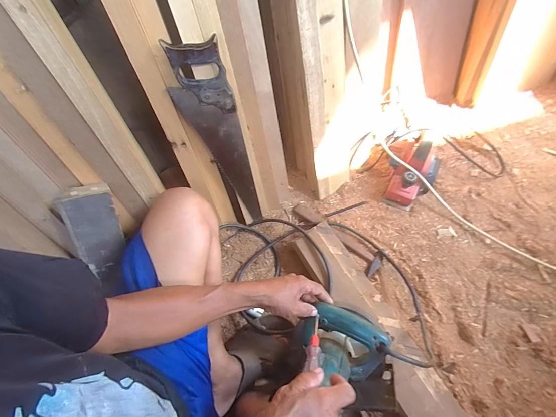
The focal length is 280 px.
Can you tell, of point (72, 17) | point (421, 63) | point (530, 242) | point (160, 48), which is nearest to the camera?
point (160, 48)

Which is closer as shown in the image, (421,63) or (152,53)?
(152,53)

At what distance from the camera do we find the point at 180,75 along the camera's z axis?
0.50 m

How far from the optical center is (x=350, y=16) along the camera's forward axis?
0.66m

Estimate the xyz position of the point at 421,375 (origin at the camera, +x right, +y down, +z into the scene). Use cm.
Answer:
(30.8, 36.0, 60.8)

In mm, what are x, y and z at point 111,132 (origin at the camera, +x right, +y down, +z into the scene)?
(-282, -129, 478)

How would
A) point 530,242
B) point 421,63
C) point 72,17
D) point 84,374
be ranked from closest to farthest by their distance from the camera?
1. point 84,374
2. point 72,17
3. point 530,242
4. point 421,63

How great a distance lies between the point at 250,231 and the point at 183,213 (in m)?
0.32

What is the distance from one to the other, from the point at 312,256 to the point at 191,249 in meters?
0.33

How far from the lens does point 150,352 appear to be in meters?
0.44

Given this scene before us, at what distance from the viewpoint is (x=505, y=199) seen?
33.05 inches

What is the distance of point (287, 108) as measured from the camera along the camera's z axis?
0.89 meters

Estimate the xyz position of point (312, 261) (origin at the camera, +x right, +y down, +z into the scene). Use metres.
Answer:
(0.089, 0.137, 0.725)

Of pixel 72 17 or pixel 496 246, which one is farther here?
pixel 496 246

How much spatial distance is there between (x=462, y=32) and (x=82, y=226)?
3.979ft

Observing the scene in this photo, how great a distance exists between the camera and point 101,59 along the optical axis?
27.54 inches

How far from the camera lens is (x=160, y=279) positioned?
48.6cm

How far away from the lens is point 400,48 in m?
0.95

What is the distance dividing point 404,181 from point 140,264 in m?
0.70

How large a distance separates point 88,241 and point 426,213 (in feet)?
2.80

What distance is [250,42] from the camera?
1.767ft

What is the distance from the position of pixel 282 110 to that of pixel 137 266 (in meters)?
0.65

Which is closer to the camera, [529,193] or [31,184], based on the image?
[31,184]
